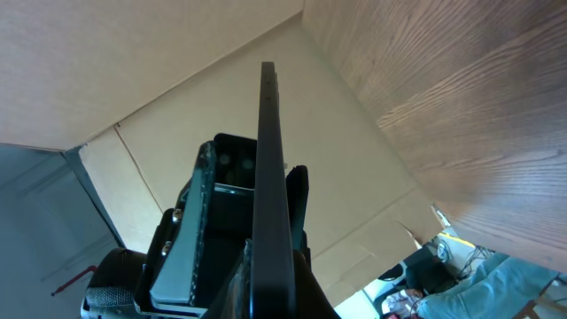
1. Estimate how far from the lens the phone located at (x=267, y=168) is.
It's roughly 9.3 cm from the lens.
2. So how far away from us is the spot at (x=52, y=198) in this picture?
It's about 258.7 cm away.
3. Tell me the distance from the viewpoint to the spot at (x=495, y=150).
Roughly 48.9 cm from the viewpoint.
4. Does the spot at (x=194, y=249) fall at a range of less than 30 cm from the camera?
yes
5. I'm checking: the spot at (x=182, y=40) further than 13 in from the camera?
yes
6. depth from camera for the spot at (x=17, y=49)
40.7 cm from the camera.
